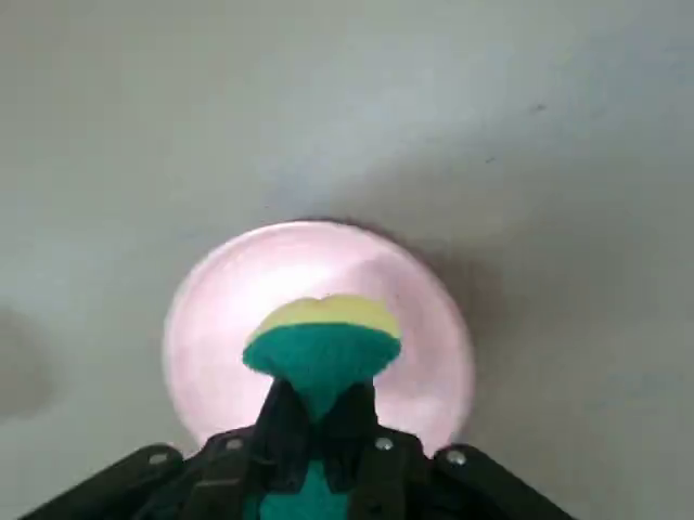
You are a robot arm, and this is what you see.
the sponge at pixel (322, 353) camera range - 5.2in
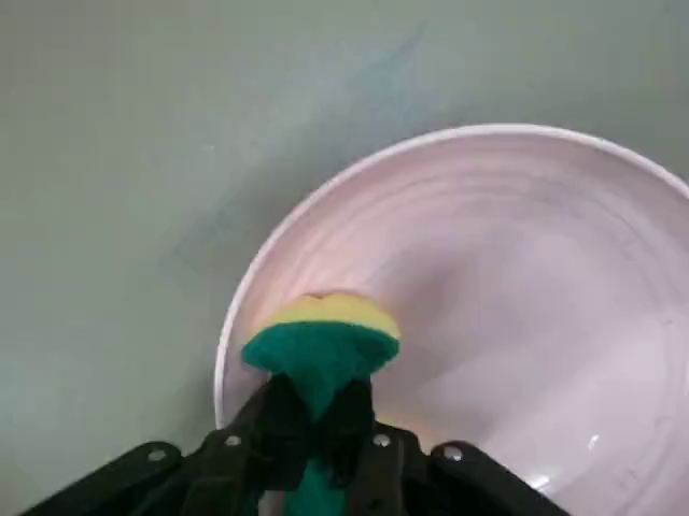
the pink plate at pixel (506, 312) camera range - 6.4in
